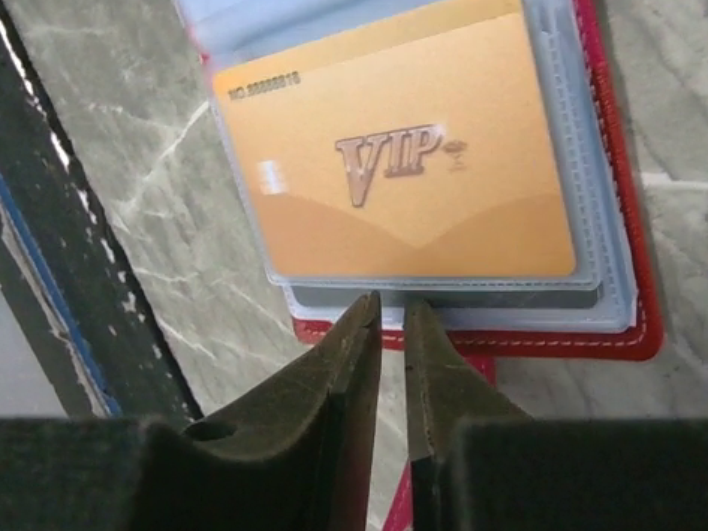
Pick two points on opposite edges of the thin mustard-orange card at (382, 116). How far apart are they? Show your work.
Real span: about 5.3 cm
Edges: (363, 27), (418, 277)
Span in the image = sqrt((418 - 363)^2 + (277 - 27)^2) = 256 px
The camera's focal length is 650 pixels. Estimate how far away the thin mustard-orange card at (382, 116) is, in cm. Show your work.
Distance = focal length * real span / span in the image = 650 * 5.3 / 256 = 13.5 cm
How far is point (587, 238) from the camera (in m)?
0.119
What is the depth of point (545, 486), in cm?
3.1
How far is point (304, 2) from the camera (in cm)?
13.4
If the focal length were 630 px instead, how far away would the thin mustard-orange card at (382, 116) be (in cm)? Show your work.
Distance = focal length * real span / span in the image = 630 * 5.3 / 256 = 13.0 cm
